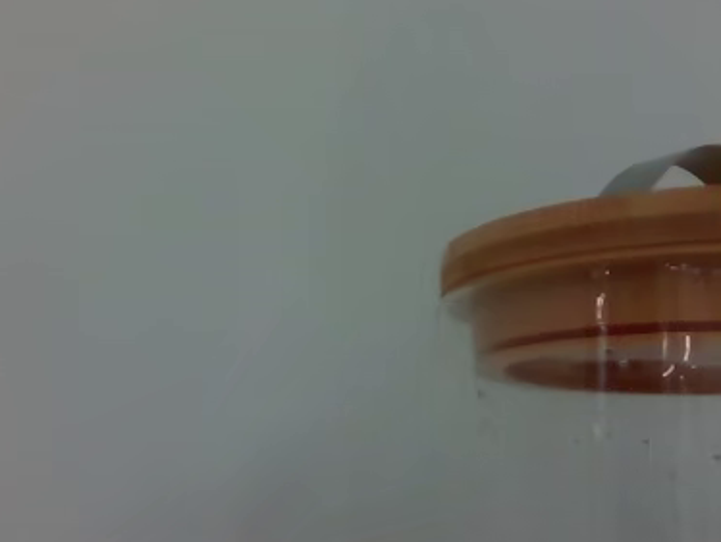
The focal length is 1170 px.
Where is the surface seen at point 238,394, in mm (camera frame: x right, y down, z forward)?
(-43, 43, 410)

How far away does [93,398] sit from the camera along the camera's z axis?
1.312 ft

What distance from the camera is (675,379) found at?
0.916 ft

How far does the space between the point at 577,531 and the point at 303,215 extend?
0.578 ft

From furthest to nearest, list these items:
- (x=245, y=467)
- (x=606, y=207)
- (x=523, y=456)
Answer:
(x=245, y=467), (x=523, y=456), (x=606, y=207)

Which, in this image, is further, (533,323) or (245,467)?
(245,467)

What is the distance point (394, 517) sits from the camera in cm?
41.3

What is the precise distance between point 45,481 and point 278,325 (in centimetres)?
9.6

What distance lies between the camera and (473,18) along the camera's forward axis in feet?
1.503

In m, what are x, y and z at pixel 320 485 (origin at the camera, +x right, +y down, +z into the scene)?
(-0.014, 0.075, 0.410)

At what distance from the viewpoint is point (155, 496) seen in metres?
0.398

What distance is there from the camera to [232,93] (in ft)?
1.419

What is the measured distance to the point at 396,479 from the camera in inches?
16.38

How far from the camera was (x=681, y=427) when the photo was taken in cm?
27.9

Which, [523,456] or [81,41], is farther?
[81,41]

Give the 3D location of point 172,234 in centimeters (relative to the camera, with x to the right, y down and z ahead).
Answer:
(-6.7, -1.3, 41.7)

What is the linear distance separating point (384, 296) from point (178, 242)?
77 mm

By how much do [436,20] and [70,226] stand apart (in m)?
0.160

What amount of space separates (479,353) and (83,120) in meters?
0.183

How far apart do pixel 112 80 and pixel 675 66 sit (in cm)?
21.8

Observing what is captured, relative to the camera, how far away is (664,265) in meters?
0.268

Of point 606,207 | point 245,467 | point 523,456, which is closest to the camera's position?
point 606,207
